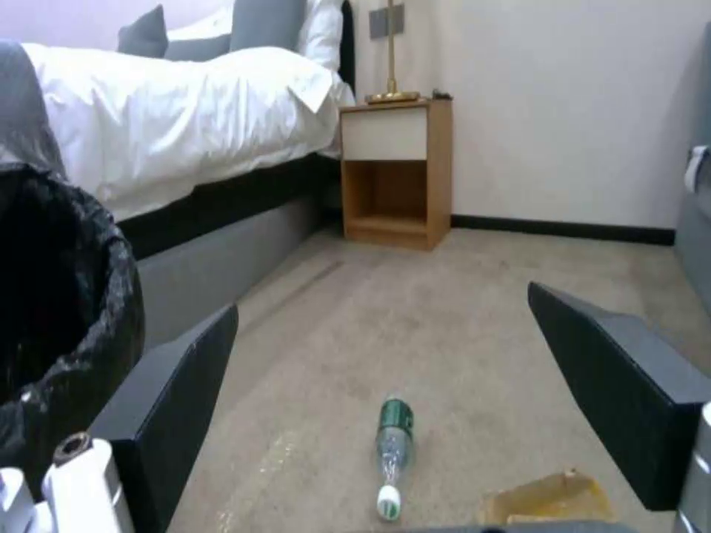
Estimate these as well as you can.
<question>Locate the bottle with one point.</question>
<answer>391,455</answer>
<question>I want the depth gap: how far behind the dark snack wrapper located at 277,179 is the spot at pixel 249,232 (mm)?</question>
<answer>not in view</answer>
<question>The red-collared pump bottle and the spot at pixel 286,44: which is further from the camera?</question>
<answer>not visible</answer>
